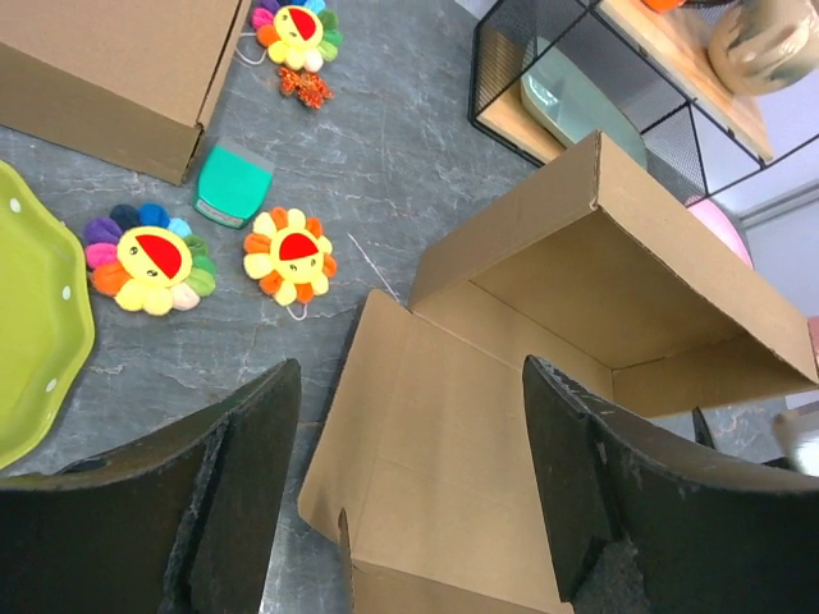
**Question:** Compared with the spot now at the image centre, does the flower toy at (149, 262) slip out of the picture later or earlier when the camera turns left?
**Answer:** later

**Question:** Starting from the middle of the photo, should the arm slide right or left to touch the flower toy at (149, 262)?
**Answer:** left

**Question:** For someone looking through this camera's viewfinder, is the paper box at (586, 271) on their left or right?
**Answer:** right

